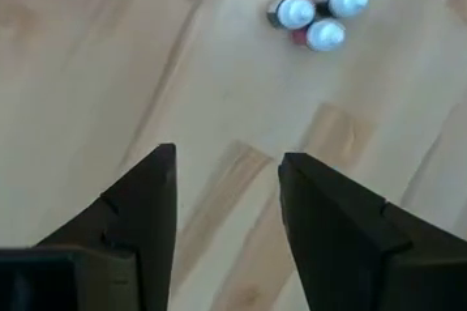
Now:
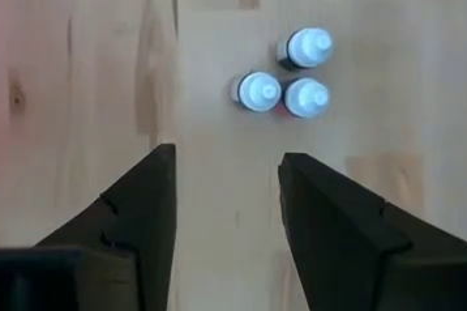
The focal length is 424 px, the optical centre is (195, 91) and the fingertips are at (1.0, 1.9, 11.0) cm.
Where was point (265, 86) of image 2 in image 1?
[304, 8]
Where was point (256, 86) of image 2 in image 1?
[297, 6]
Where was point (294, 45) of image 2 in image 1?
out of view
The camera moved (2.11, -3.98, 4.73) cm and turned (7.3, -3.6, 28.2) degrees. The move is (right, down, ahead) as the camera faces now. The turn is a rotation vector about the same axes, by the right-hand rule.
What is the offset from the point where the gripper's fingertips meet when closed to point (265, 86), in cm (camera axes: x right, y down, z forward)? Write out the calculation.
Same point in image 1: (304, 8)
Lens distortion: small
With the camera's turn undone = (304, 8) rotated by (-7.3, 3.6, -28.2) degrees = (290, 13)
Disparity in y = 13 - 86 = -73 px
Pixels from centre = 13 - 91 = -78 px
Depth = (focal length * move down - pixels from centre * move ahead) / disparity = (424 * (-3.98) - (-78) * 4.73) / (-73) = (-1687.52 - (-368.94)) / (-73) = -1318.58 / (-73) = 18.1 cm
Right of the camera = (x - centre x) * depth / focal length = (265 - 195) * 18.1 / 424 = 3.0 cm
Down from the camera = (y - centre y) * depth / focal length = (86 - 91) * 18.1 / 424 = -0.2 cm
Offset = (right, down, depth) - fingertips = (3.0, -0.2, 18.1) - (1.0, 1.9, 11.0) = (2.0, -2.1, 7.1) cm
Between the fingers? no
